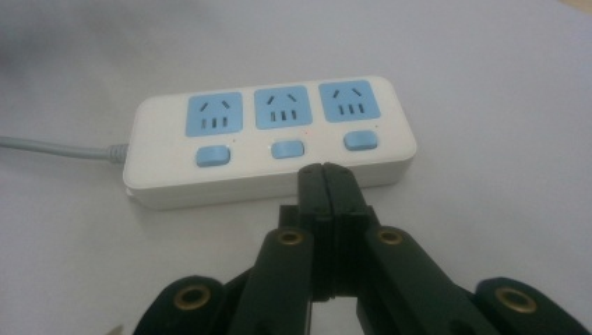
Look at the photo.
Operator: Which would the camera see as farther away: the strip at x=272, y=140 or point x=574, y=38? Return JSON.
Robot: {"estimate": "point x=574, y=38"}
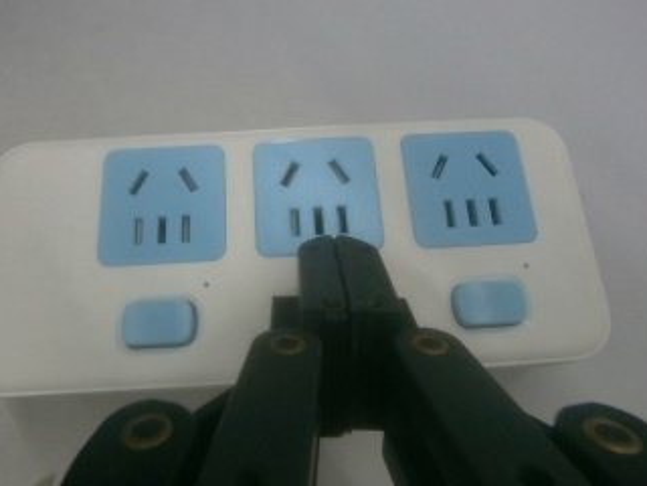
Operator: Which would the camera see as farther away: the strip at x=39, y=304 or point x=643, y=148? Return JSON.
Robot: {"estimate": "point x=643, y=148"}
